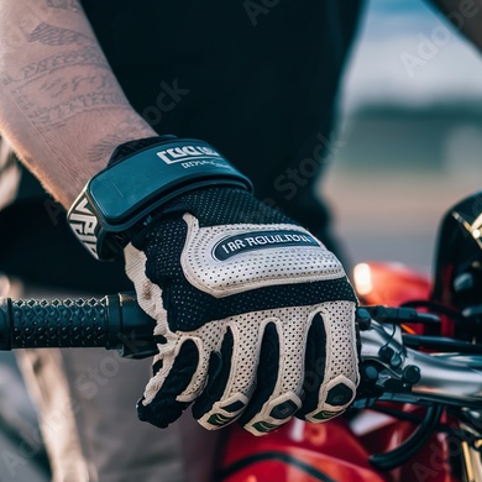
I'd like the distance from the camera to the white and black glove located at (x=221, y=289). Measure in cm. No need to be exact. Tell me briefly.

The white and black glove located at (x=221, y=289) appears at a camera distance of 80 cm.

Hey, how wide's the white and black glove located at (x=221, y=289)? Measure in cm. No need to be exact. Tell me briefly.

The white and black glove located at (x=221, y=289) has a width of 13 cm.

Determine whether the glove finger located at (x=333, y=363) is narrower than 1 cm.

nope

